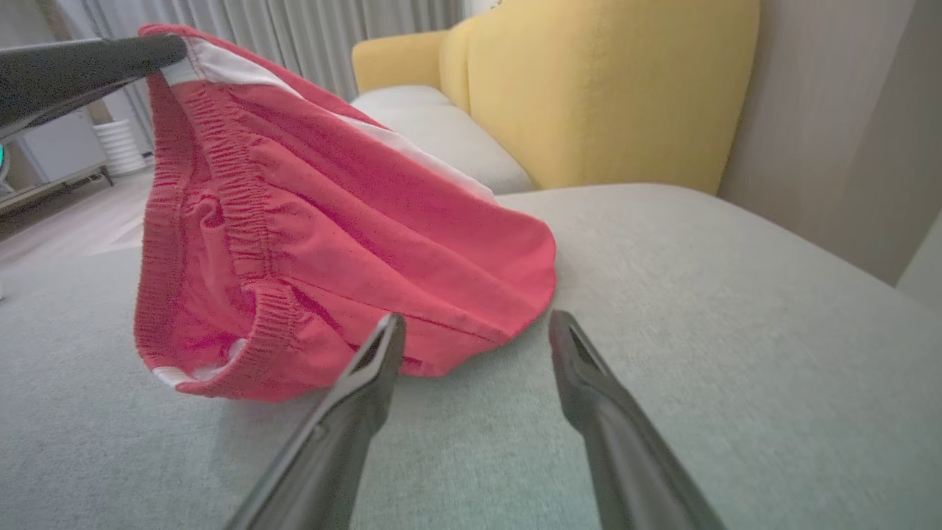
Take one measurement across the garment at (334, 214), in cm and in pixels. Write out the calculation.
Physical size ≈ 21.6 cm
Edges: (145, 211), (532, 218)
Size in the image = √((532 - 145)² + (218 - 211)²) = 387 px
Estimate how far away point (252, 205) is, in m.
0.17
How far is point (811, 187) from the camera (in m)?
0.53
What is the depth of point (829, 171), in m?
0.50
